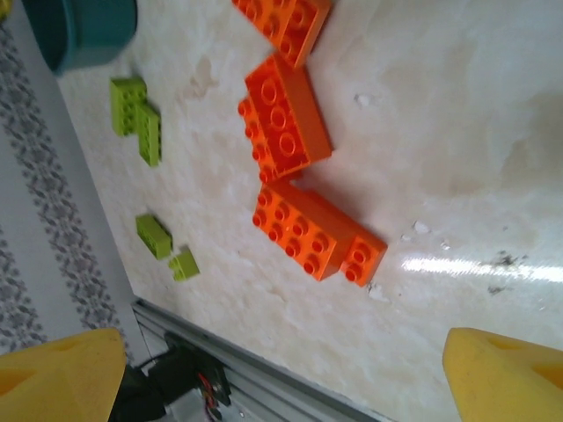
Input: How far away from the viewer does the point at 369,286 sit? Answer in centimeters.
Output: 21.9
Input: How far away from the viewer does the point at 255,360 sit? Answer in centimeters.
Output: 39.3
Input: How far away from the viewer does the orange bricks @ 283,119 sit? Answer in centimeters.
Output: 19.9
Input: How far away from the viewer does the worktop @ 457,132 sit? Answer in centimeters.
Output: 15.1
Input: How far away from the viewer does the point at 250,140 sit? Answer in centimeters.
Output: 24.8
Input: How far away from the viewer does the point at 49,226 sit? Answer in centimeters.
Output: 70.0
